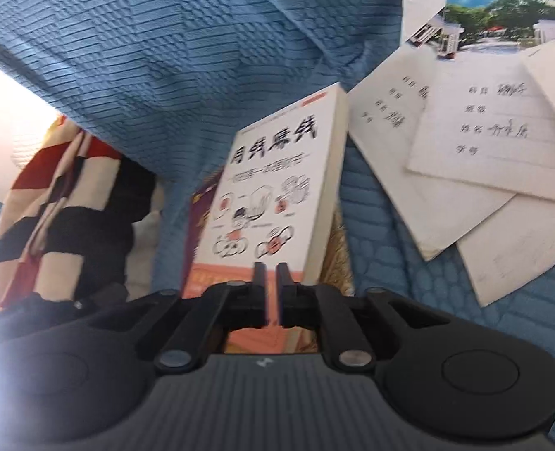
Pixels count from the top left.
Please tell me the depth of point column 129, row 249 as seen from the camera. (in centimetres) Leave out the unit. 41.3
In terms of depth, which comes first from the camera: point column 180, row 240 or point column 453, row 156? point column 453, row 156
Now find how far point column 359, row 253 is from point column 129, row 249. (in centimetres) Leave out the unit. 34.7
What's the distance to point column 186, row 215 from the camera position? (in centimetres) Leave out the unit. 38.8
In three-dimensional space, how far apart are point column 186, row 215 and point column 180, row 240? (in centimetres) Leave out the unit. 3.4
